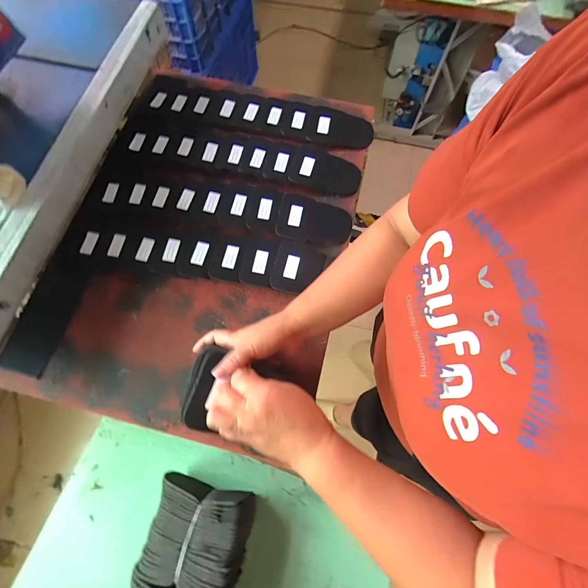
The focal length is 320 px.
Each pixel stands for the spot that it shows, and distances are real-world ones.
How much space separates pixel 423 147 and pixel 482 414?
5.766 ft

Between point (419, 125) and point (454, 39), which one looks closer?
point (454, 39)

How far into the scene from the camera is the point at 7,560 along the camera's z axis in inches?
42.81

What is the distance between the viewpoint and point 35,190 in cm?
46.3

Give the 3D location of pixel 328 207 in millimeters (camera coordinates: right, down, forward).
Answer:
(64, -161, 599)

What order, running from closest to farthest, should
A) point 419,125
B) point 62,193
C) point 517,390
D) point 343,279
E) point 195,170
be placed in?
point 517,390
point 343,279
point 62,193
point 195,170
point 419,125

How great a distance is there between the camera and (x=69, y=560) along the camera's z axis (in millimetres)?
487

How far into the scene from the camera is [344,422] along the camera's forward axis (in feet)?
3.86

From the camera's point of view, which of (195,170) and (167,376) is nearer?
(167,376)

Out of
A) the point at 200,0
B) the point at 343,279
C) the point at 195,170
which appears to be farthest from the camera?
the point at 200,0

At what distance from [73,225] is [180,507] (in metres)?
0.49

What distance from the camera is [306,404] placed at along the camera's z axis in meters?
0.34

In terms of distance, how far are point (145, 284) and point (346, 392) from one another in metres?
0.90

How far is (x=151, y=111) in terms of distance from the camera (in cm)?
66.8

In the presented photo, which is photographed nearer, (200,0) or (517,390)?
(517,390)

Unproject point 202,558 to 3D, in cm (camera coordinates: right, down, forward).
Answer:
(-11.8, 34.2, 41.5)

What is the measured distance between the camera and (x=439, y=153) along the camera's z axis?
34.4 cm

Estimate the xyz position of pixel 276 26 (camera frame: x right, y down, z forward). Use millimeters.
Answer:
(-90, -1351, 1616)

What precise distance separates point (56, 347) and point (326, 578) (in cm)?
54.7

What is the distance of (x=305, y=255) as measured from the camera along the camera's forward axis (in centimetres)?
55.4

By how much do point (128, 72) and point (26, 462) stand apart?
4.510ft

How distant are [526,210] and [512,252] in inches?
1.13

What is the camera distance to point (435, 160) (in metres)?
0.34
